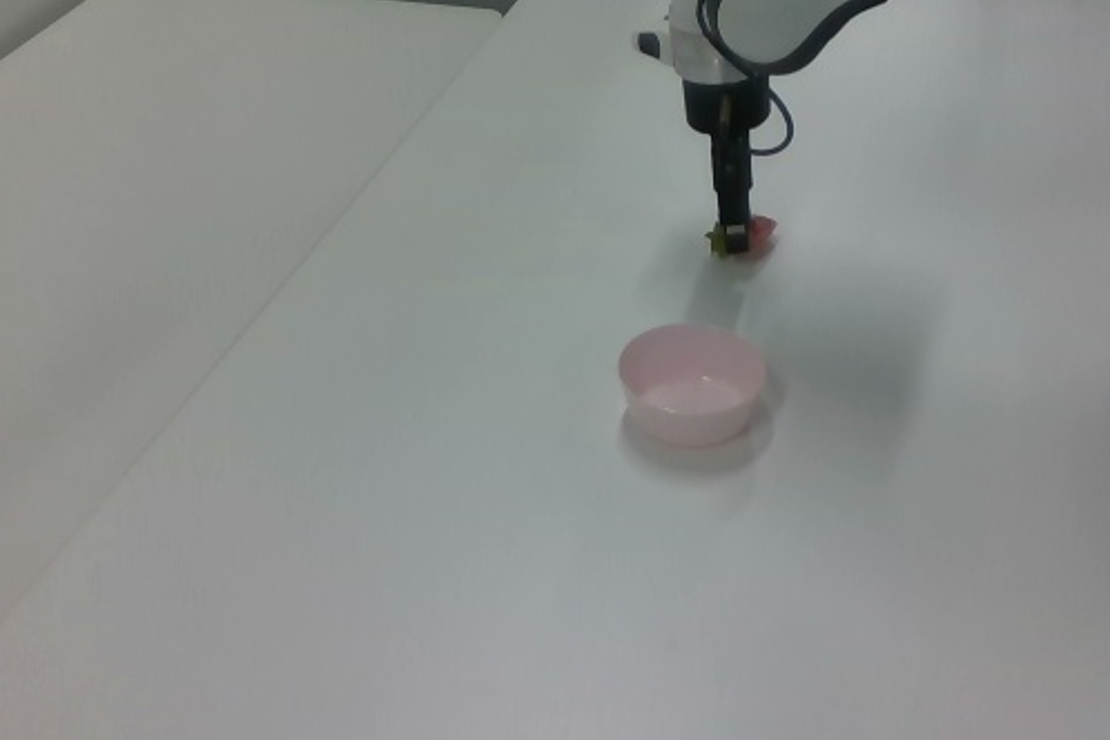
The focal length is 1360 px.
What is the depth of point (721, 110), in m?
1.173
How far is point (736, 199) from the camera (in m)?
1.186
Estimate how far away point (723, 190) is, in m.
1.183
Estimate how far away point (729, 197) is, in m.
1.186
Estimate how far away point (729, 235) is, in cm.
122.9
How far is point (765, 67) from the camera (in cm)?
103.2
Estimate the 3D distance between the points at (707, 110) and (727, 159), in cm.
4.7
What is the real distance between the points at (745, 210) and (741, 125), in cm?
7.4
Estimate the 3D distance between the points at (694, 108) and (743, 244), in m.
0.135
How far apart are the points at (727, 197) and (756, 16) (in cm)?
22.6
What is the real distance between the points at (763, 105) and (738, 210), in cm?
9.5
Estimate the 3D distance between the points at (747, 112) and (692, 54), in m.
0.075
